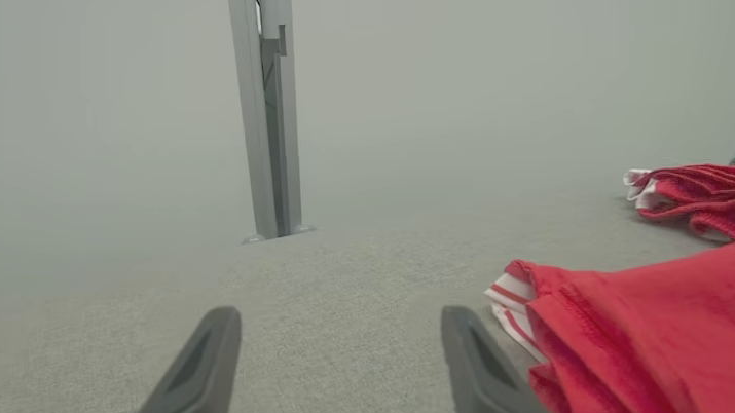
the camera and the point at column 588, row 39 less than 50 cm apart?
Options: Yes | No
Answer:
No
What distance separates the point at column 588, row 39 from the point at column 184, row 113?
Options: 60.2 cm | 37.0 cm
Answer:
60.2 cm
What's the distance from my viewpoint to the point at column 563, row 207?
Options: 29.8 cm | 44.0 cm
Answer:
44.0 cm
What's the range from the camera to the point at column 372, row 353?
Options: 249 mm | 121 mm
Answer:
249 mm
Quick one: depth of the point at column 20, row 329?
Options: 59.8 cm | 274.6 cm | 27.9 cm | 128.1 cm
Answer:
27.9 cm
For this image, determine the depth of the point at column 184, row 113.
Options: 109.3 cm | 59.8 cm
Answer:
59.8 cm
